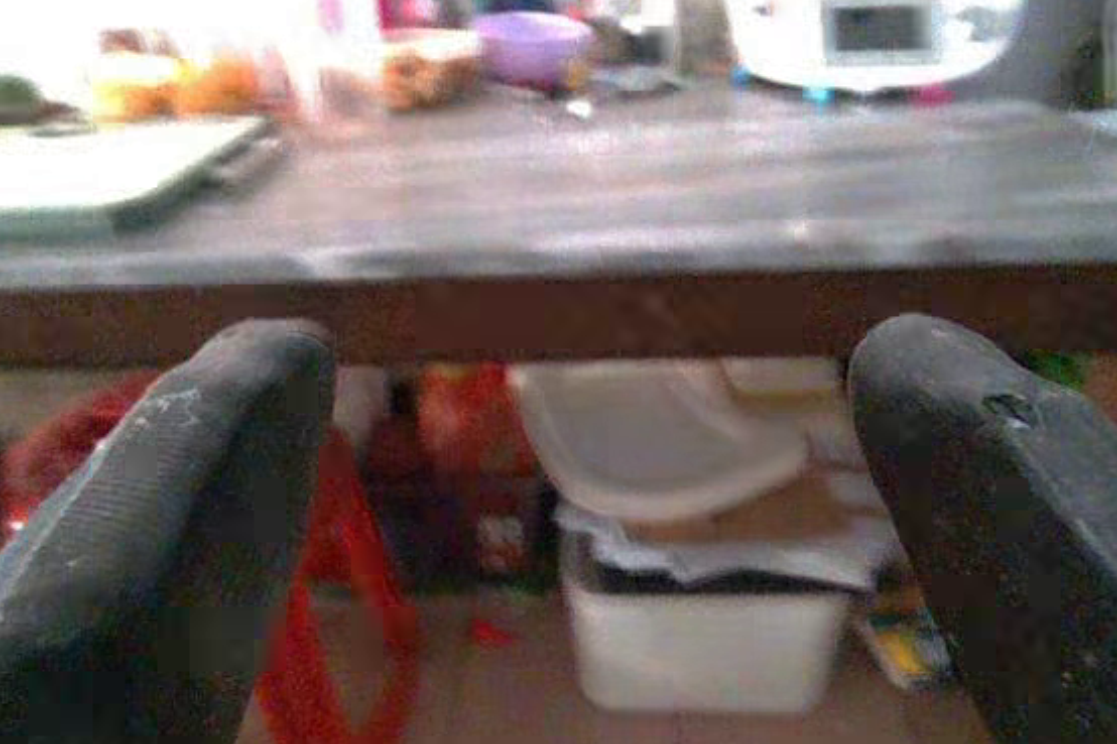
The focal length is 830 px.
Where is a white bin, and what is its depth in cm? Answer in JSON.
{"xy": [686, 650], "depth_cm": 93.4}
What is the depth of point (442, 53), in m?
0.844
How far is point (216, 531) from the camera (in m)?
0.067
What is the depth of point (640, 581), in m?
0.905
